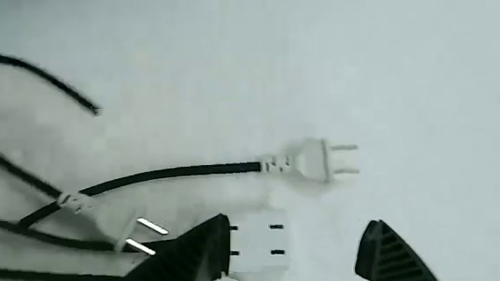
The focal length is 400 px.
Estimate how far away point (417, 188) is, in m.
0.23
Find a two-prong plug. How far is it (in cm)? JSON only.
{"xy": [317, 161], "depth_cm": 21.4}
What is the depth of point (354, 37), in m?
0.24
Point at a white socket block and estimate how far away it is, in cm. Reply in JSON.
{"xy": [260, 243], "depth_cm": 19.4}
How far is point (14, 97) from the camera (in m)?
0.22
